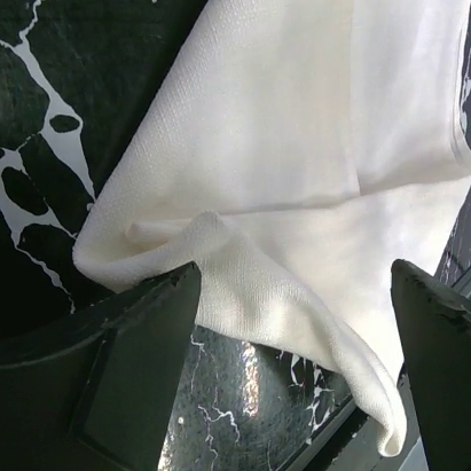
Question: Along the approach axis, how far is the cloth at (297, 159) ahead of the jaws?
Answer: 2.2 in.

